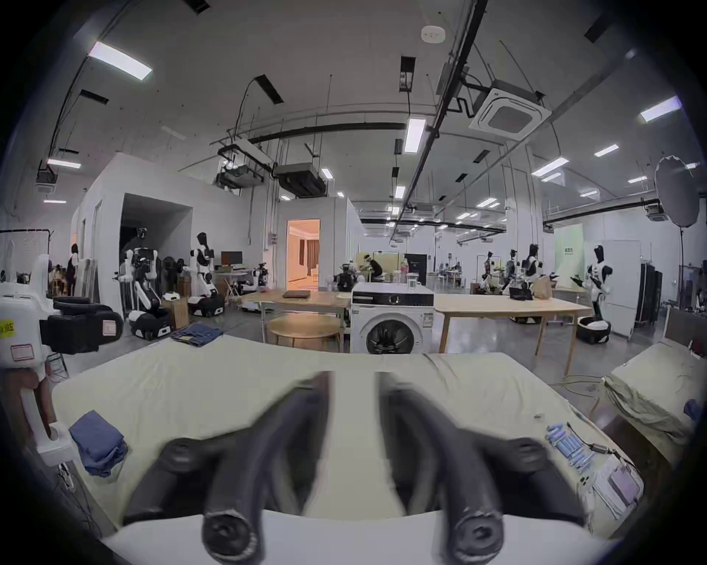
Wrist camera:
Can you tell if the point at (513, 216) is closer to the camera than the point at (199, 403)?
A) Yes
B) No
B) No
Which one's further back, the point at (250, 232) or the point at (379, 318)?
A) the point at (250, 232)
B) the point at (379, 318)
A) the point at (250, 232)
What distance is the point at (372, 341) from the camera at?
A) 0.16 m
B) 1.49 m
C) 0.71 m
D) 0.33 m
B) 1.49 m
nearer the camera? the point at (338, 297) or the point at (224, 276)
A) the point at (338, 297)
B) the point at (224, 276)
A) the point at (338, 297)
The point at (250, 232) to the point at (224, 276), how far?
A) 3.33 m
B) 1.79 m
B) 1.79 m
